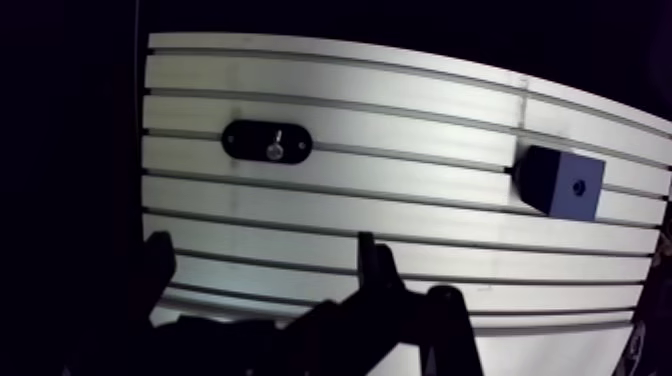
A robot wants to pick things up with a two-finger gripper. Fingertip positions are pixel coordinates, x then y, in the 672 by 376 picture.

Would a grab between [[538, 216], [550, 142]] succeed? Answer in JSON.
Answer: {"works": true}

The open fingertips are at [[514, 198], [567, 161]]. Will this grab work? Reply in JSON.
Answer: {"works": false, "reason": "finger_hits_object"}

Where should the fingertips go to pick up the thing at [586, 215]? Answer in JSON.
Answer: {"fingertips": [[541, 216], [549, 142]]}

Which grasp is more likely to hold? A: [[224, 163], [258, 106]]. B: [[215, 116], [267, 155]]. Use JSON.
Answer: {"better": "A", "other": "finger_hits_object"}

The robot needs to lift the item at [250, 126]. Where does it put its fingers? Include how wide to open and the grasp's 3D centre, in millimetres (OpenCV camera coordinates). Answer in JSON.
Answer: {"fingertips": [[273, 170], [280, 115]], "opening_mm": 64, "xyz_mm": [-62, -63, 430]}

